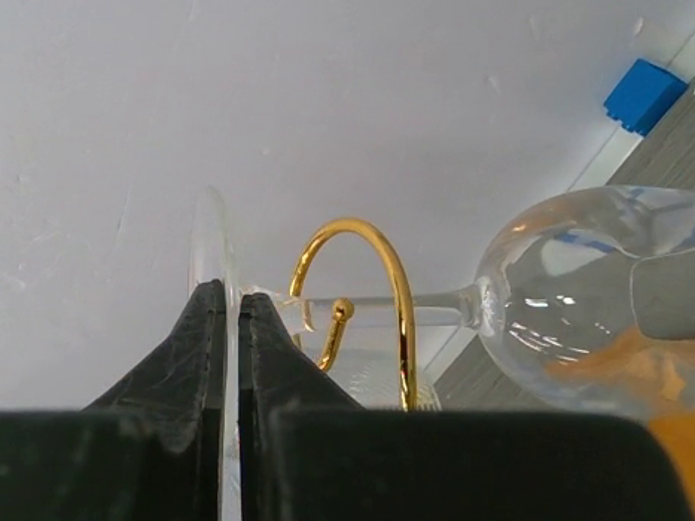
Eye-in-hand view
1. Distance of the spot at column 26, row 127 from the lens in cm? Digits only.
33.3
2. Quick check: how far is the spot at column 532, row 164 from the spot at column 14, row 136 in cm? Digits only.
36.8
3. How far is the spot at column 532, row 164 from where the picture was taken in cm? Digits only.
51.0
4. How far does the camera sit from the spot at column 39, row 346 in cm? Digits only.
44.5
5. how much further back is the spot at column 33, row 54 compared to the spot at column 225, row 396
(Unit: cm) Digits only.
21.7
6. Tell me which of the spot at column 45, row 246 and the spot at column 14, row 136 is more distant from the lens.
spot at column 45, row 246
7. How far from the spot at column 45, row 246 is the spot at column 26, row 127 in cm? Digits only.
8.9
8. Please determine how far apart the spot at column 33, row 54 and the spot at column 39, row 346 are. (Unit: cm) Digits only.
22.7
